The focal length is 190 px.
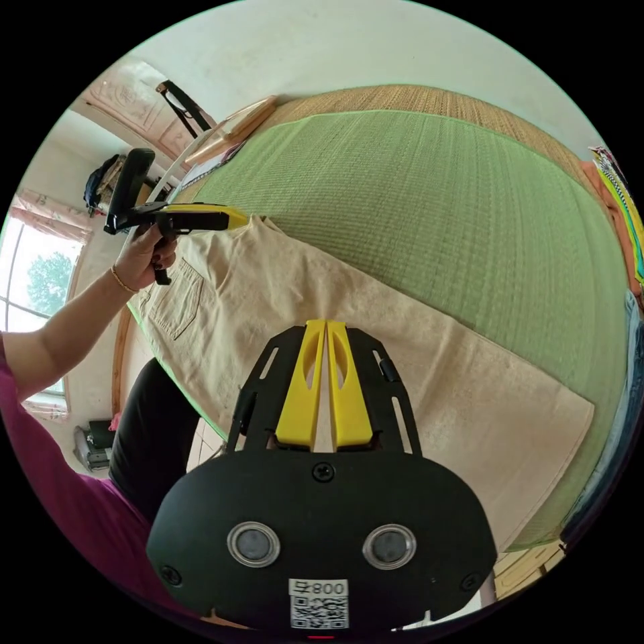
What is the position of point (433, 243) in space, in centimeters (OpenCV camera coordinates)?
(14.4, -11.4, 21.4)

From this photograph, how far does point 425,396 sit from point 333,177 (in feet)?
1.266

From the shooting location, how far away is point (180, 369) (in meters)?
0.318

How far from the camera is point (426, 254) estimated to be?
0.707 feet

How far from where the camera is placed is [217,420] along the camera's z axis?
268 millimetres

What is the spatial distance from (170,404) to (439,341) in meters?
0.565

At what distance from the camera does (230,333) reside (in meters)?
0.289

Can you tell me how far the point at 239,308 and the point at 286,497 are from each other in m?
0.292

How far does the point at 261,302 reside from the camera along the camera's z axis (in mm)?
271

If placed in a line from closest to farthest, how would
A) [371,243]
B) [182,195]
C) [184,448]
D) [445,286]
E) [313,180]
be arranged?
[445,286] < [371,243] < [313,180] < [184,448] < [182,195]

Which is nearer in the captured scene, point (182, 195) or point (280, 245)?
point (280, 245)

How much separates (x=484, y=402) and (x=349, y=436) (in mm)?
202

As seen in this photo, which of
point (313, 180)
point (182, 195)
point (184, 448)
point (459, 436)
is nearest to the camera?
point (459, 436)

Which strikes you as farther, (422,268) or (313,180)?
(313,180)

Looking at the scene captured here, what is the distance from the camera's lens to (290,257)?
0.263m

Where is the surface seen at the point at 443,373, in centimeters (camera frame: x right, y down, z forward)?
(13.0, 5.0, 18.1)

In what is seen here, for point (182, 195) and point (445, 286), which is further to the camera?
point (182, 195)

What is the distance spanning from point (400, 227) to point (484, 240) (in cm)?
12.5

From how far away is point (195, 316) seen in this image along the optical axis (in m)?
0.337

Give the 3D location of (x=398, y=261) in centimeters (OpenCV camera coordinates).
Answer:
(9.6, -8.8, 22.7)

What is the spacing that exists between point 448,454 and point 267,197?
1.762 ft

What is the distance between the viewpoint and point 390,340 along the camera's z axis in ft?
0.677

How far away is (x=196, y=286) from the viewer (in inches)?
13.81
